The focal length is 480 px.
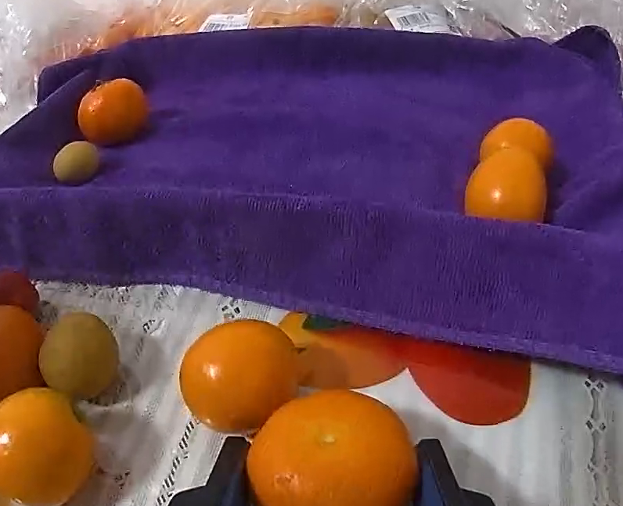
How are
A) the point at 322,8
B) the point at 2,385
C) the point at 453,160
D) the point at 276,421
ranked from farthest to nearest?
the point at 322,8 > the point at 453,160 > the point at 2,385 > the point at 276,421

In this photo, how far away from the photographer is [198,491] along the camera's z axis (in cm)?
8.8

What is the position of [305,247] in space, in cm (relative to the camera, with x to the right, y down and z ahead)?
(-0.2, -0.2, 15.1)

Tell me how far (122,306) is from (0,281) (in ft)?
0.182

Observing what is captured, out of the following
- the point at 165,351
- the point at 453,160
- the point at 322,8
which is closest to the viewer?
the point at 165,351

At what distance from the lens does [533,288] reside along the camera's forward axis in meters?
0.129

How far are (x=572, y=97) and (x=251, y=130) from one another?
0.184 meters

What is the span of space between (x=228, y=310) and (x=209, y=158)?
4.08 inches

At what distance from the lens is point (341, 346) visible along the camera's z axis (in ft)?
0.493

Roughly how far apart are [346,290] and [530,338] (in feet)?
0.192

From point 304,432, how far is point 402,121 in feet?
0.649

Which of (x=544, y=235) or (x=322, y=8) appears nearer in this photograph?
(x=544, y=235)

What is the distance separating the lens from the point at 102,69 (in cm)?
30.4

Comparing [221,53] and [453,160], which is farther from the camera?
[221,53]

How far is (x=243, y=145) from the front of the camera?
0.807 ft

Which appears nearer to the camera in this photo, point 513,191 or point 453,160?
point 513,191

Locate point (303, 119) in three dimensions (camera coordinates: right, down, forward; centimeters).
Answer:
(-0.5, -7.5, 26.2)

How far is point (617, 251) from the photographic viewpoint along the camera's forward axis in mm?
122

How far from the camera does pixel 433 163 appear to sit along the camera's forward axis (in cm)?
22.0

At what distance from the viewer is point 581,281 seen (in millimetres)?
124

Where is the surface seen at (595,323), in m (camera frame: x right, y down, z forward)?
(0.082, 0.018, 0.121)

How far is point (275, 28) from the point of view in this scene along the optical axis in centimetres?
31.5

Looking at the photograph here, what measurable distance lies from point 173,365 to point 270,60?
9.52 inches
